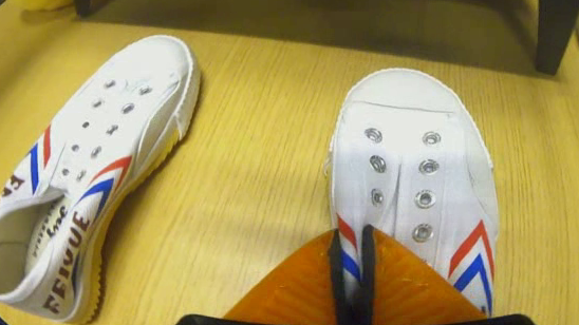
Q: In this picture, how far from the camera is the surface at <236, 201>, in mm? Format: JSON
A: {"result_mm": 188}
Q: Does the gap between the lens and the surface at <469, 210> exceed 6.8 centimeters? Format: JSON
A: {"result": true}
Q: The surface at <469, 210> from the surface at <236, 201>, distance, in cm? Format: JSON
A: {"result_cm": 12.0}
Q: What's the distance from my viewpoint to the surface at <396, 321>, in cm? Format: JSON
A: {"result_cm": 8.7}
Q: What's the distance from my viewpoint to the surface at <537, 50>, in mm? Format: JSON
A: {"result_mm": 202}
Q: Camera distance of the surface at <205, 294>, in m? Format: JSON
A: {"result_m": 0.164}
